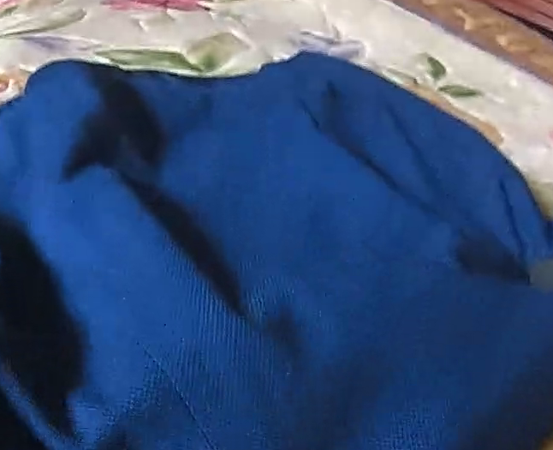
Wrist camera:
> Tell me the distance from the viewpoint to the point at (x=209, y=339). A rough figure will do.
15 cm
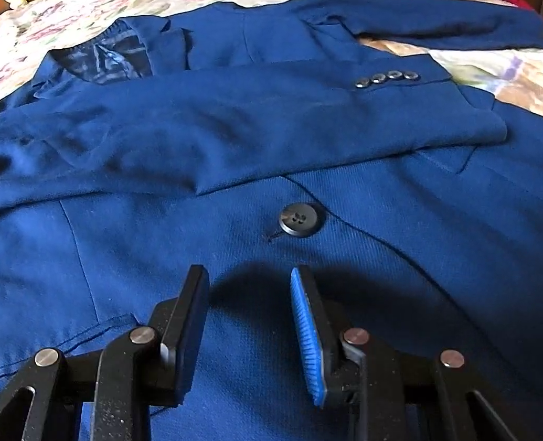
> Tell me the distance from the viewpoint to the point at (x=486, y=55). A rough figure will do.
30 cm
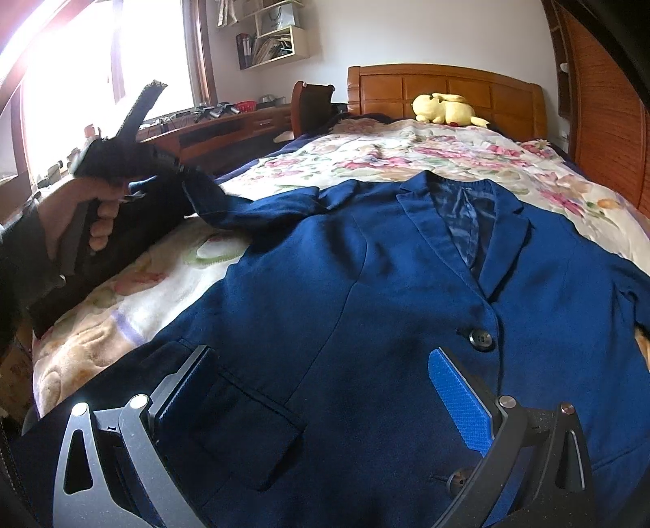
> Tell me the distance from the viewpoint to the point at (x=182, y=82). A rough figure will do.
113 cm
